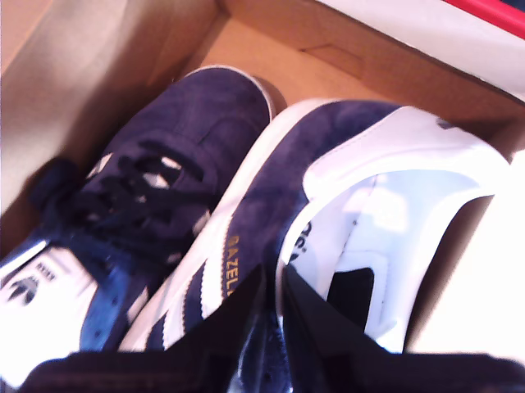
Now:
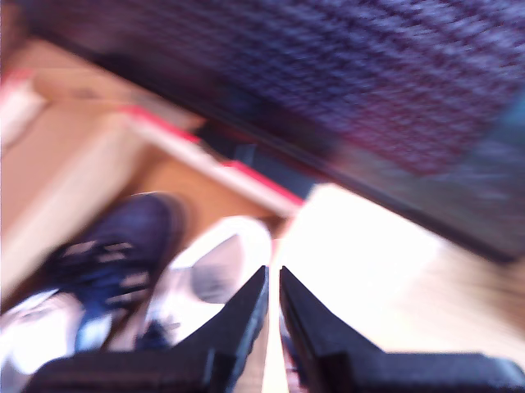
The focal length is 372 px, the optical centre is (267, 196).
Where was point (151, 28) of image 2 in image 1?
out of view
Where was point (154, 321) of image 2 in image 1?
hidden
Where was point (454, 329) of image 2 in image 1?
out of view
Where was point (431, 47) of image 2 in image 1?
out of view
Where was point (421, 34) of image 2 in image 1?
out of view
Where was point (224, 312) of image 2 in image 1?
on the gripper
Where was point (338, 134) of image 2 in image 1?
out of view
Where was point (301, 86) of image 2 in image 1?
out of view
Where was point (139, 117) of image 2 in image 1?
out of view
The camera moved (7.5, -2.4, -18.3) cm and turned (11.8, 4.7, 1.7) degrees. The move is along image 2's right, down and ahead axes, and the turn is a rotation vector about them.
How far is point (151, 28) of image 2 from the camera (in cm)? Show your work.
Same point in image 1: out of view, so can't triangulate
Estimated depth ≈ 30.3 cm
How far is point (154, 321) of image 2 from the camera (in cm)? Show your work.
Same point in image 1: hidden, so can't triangulate
Estimated depth ≈ 32.9 cm
